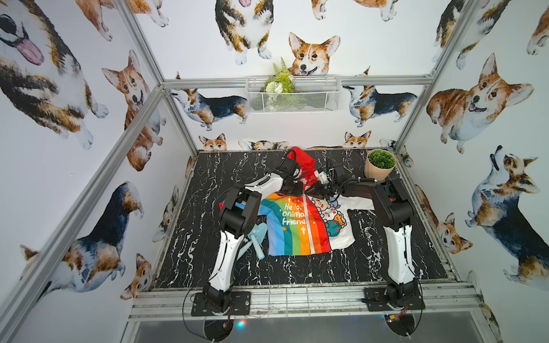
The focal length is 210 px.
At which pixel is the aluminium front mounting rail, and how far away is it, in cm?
(324, 303), 75.2 cm
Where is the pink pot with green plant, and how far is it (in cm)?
(379, 164), 102.8 cm
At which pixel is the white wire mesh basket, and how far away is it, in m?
(325, 96), 0.873 m
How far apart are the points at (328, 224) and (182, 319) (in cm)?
61.2
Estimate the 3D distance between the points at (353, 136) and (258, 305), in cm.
95.5
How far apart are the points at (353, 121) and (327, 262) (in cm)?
71.6
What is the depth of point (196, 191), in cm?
106.9
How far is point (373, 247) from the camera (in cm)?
88.1
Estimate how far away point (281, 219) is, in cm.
95.1
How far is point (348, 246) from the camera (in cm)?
86.6
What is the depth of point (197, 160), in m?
1.225
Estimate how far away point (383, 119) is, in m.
1.142
